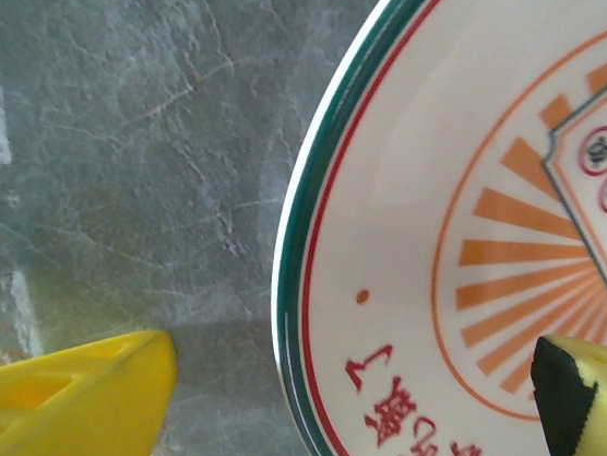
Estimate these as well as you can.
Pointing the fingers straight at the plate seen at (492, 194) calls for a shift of 1.2in to the right and 1.3in up.
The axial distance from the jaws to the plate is 0.6in.
